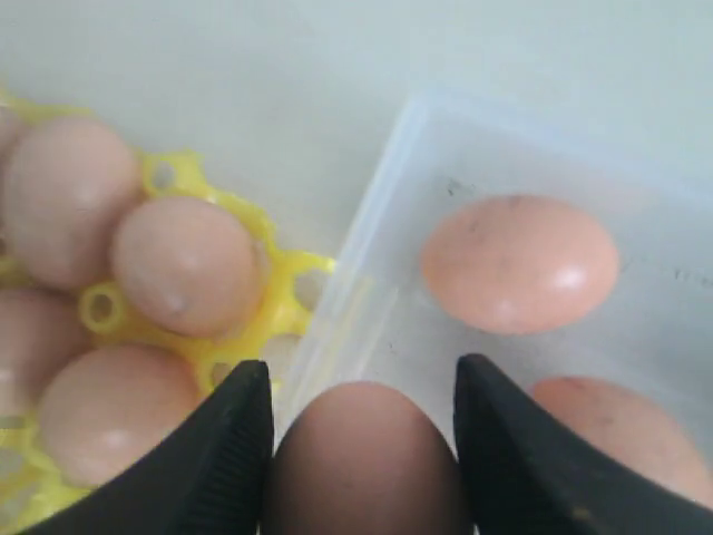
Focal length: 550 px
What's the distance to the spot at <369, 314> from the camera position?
~21.3 centimetres.
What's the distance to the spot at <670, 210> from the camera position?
~19.5 centimetres.
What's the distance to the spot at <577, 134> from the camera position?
~20.5 centimetres.
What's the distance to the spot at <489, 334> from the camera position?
~20.3 centimetres.
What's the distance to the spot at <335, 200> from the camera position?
~22.3 centimetres.
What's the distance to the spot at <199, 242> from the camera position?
~16.0 centimetres.
